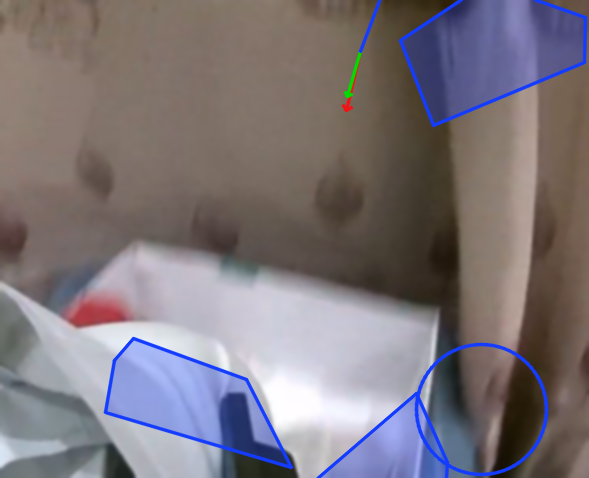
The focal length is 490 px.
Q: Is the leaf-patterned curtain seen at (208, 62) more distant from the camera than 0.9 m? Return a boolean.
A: False
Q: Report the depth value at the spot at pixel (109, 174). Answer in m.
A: 0.541
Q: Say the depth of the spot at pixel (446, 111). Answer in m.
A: 0.448
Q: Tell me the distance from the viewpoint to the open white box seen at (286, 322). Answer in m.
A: 0.445
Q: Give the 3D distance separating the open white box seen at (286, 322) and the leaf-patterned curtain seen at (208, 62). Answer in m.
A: 0.261
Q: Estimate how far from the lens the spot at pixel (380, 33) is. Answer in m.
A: 0.411
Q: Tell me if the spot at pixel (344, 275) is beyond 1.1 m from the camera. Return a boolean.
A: False
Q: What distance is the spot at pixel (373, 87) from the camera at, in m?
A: 0.443
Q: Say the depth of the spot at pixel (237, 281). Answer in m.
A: 0.441
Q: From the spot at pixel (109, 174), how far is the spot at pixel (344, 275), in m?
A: 0.308
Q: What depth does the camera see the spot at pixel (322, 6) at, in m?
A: 0.402
